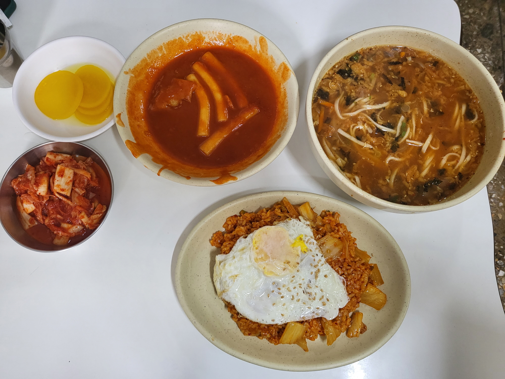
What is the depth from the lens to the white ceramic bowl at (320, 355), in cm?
39.8
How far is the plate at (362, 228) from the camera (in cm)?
39.8
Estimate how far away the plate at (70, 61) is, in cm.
45.0
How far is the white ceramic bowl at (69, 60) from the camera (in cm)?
45.0
